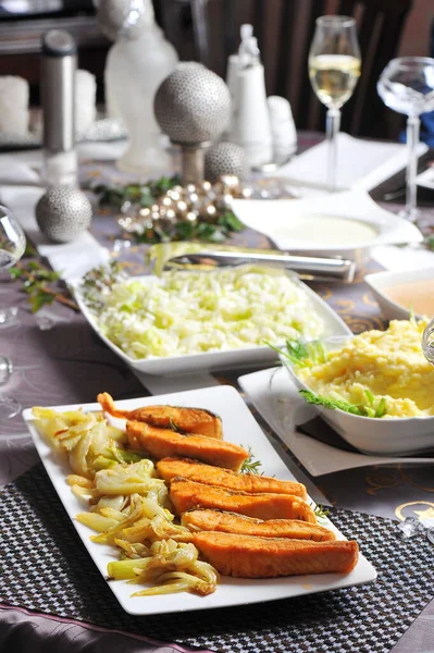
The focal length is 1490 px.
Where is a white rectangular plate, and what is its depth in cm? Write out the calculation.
Pixel: (225, 588)
Edges: (26, 411), (369, 581)
Size in the image = sqrt((369 - 26)^2 + (581 - 411)^2) = 383 px
Physical size: about 31.3 cm
Depth = focal length * physical size / size in the image = 1490 * 31.3 / 383 = 121.8 cm
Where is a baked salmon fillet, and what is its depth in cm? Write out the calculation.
Pixel: (273, 554)
Edges: (197, 547), (356, 558)
Size in the image = sqrt((356 - 197)^2 + (558 - 547)^2) = 159 px
Physical size: about 12.7 cm
Depth = focal length * physical size / size in the image = 1490 * 12.7 / 159 = 119.0 cm
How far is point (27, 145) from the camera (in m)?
2.31
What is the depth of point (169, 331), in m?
1.57
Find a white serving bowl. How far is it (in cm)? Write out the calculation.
Pixel: (211, 356)
Edges: (107, 345), (348, 332)
Size in the image = sqrt((348 - 107)^2 + (345 - 332)^2) = 241 px
Physical size: about 24.7 cm
Depth = focal length * physical size / size in the image = 1490 * 24.7 / 241 = 152.7 cm
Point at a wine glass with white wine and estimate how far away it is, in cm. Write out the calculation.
Pixel: (333, 75)
Edges: (331, 191), (335, 16)
Size in the image = sqrt((335 - 331)^2 + (191 - 16)^2) = 175 px
Physical size: about 23.9 cm
Depth = focal length * physical size / size in the image = 1490 * 23.9 / 175 = 203.5 cm
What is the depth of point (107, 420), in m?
1.39
